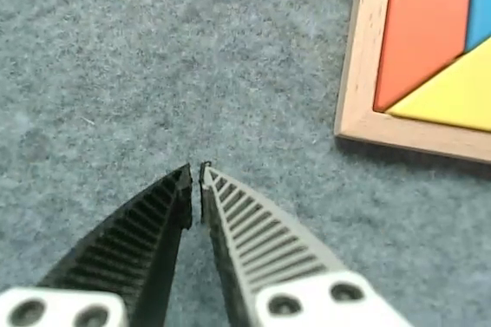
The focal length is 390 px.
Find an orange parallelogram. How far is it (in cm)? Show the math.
Position in the image: (424, 38)
Endpoints: (387, 9), (466, 20)
Apparent span = sqrt((466 - 387)**2 + (20 - 9)**2) = 80 px
Physical span ~ 2.6 cm
Distance from the camera = focal length * physical span / apparent span = 390 * 2.6 / 80 = 12.7 cm
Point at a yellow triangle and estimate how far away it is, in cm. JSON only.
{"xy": [454, 99], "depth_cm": 12.6}
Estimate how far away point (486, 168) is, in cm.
13.2
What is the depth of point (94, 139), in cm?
13.7
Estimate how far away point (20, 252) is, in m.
0.13
